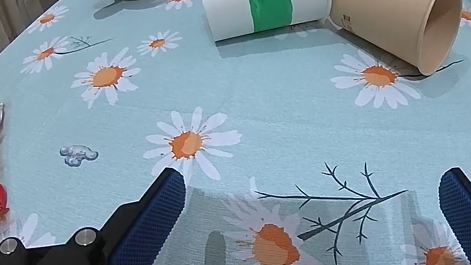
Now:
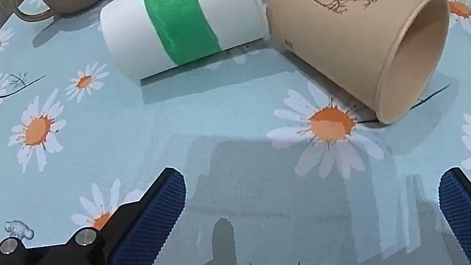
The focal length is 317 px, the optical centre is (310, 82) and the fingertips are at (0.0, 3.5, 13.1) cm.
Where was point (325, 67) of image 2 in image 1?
[375, 34]
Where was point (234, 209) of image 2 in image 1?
[309, 126]
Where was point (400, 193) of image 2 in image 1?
[436, 121]
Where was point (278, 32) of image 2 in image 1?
[338, 9]
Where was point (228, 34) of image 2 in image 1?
[300, 8]
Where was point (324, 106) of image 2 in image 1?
[372, 65]
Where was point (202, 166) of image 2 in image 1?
[278, 98]
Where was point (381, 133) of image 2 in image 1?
[417, 84]
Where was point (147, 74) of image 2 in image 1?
[223, 36]
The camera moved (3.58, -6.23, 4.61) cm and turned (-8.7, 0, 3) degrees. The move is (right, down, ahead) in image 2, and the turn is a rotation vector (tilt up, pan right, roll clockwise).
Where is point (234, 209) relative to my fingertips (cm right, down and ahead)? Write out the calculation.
In image 1: (309, 126)
Lens distortion: too large to triangulate
Depth ~ 13.8 cm
Right of the camera ~ -3.6 cm
Down from the camera ~ 6.0 cm
Offset = (right, down, depth) - fingertips = (-3.6, 6.0, 13.8) - (0.0, 3.5, 13.1) = (-3.6, 2.5, 0.7) cm
Between the fingers? no
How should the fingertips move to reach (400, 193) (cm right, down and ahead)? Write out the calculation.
In image 1: (436, 121)
Lens distortion: noticeable, but triangulation still works here
Corrected for the turn = (436, 121) rotated by (8.7, 0, -3) degrees = (436, 66)
Disparity in y = 66 - 193 = -127 px
Pixels from centre = 66 - 82 = -16 px
Depth = (focal length * move down - pixels from centre * move ahead) / disparity = (317 * (-6.23) - (-16) * 4.61) / (-127) = (-1974.91 - (-73.76)) / (-127) = -1901.15 / (-127) = 15.0 cm
Right of the camera ~ 4.6 cm
Down from the camera ~ 5.7 cm
Offset = (right, down, depth) - fingertips = (4.6, 5.7, 15.0) - (0.0, 3.5, 13.1) = (4.6, 2.2, 1.9) cm
Between the fingers? no
